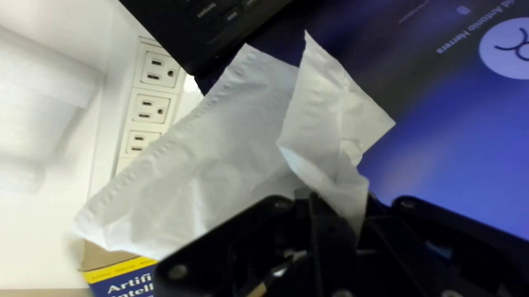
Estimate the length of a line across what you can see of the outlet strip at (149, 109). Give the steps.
Physical size: about 3.9 cm
Edge pixels: (128, 105), (175, 114)
Size in the image = sqrt((175 - 128)^2 + (114 - 105)^2) = 48 px
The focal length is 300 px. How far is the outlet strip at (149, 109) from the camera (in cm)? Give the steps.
Distance from the camera = focal length * physical size / size in the image = 300 * 3.9 / 48 = 24.4 cm
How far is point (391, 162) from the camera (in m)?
0.173
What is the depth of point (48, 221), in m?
0.295
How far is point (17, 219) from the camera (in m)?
0.279
